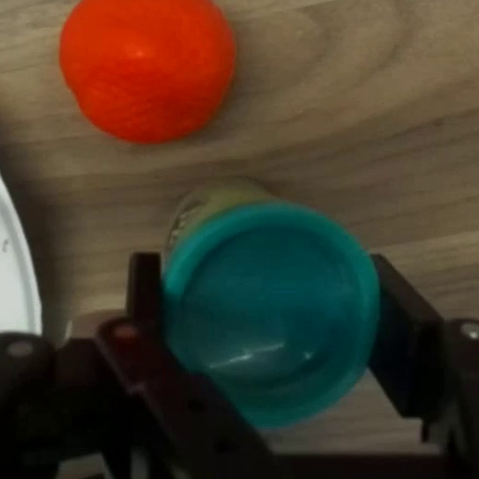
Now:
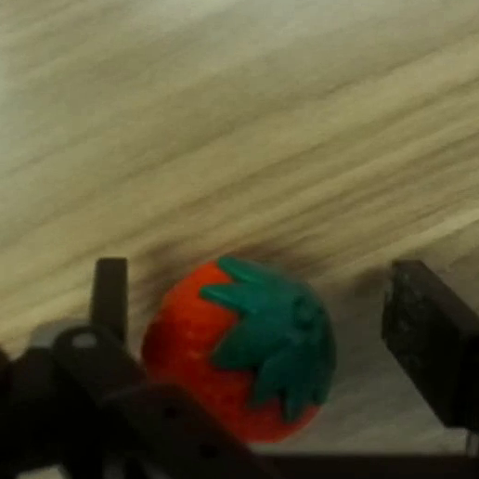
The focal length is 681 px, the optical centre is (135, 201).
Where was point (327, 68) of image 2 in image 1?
out of view
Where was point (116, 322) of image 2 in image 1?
on the gripper
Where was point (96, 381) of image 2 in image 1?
on the gripper
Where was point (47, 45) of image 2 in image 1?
out of view
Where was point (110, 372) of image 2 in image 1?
on the gripper
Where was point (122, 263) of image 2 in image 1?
on the gripper
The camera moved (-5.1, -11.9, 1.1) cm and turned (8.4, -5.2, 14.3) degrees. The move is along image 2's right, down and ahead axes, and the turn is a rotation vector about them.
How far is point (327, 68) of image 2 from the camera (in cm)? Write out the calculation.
Match in image 1: out of view, so can't triangulate
Estimated depth ≈ 17.0 cm
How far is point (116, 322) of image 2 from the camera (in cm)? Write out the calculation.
Match in image 1: it moves with the camera, so can't triangulate
Estimated depth ≈ 13.1 cm
